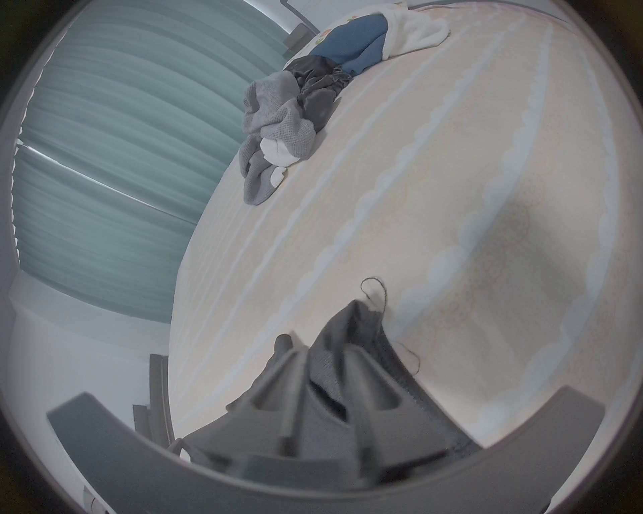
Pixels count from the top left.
How far is pixel (268, 301) beyond pixel (380, 294) as seen from the camera (centimetres)? A rough figure will do. Leave out the unit.

8

the camera and pixel (423, 289) more than 6.5 centimeters apart?

Yes.

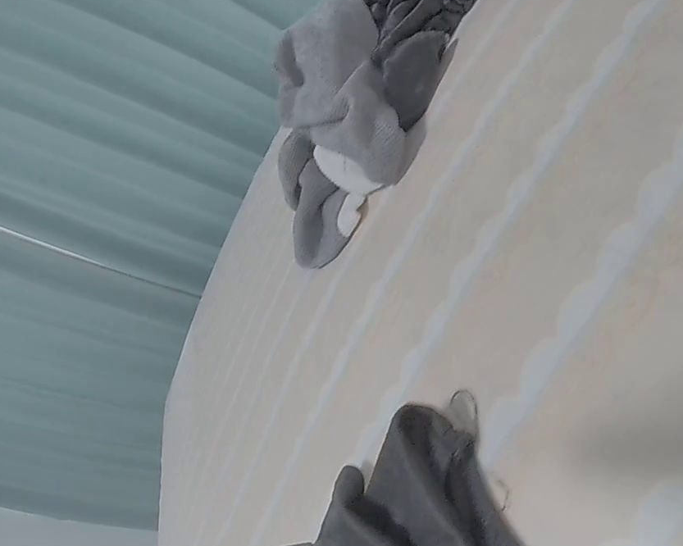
How far is pixel (257, 65) beyond pixel (415, 166) as seen from the camera (centimetres)? A rough figure will do. Leave out the unit.

112

the camera and pixel (516, 306) more than 8 centimeters apart?

Yes.

